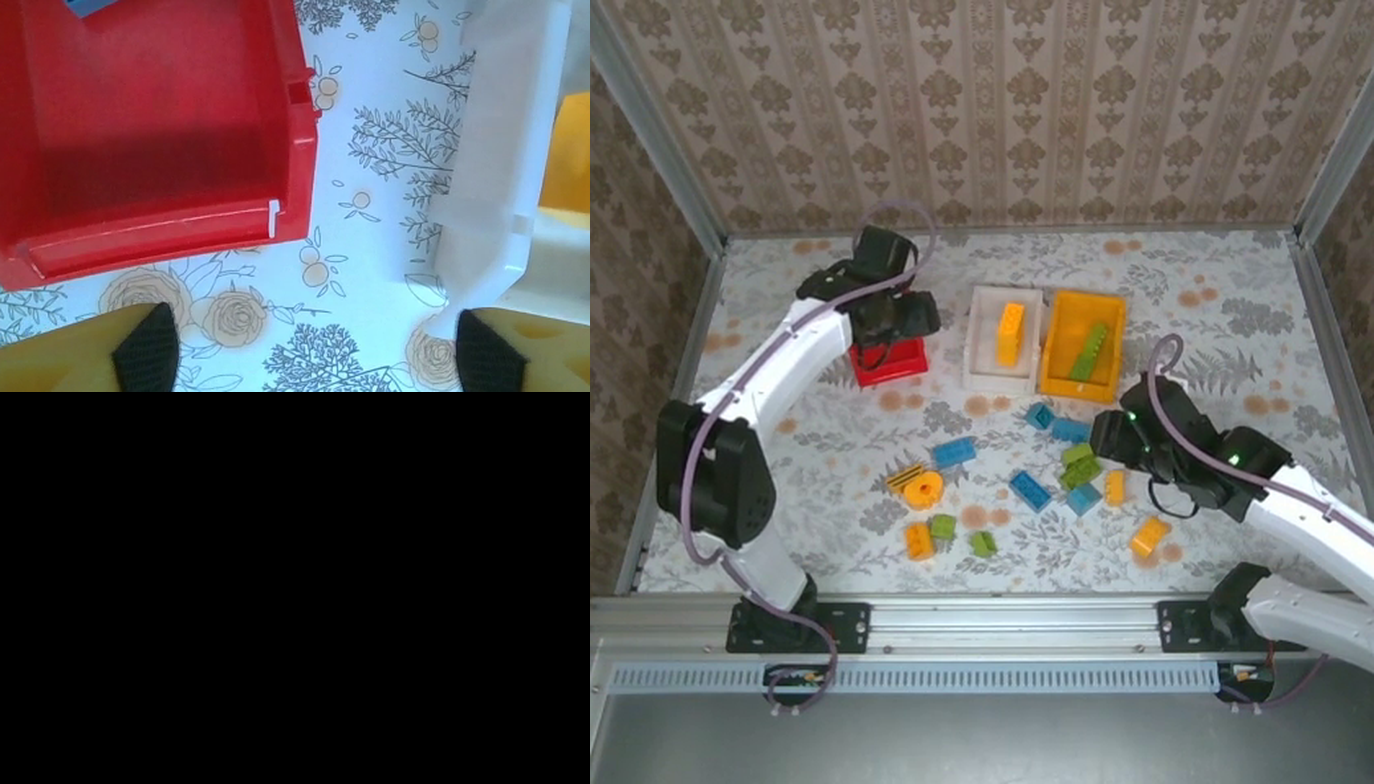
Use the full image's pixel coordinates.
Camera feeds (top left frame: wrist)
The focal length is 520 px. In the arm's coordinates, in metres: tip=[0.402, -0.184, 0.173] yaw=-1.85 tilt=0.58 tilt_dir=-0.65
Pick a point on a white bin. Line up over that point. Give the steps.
White bin: at (495, 85)
Spot straight below the gripper: (266, 247)
Offset right in the image ≈ 0.101 m
Offset up in the image ≈ 0.068 m
Image right, in the arm's axes = (cos(yaw), sin(yaw)) = (cos(-1.85), sin(-1.85)) = (-0.276, -0.961)
Image up, in the arm's axes = (-sin(yaw), cos(yaw)) = (0.961, -0.276)
Move = offset right × image right + offset up × image up = 0.101 × (-0.276, -0.961) + 0.068 × (0.961, -0.276) = (0.037, -0.116) m
Target = tip + move = (0.402, -0.184) + (0.037, -0.116) = (0.439, -0.300) m
Distance to move = √(0.037² + (-0.116)²) = 0.122 m
Lined up already (within 0.02 m)? 0.122 ≥ 0.02, so no
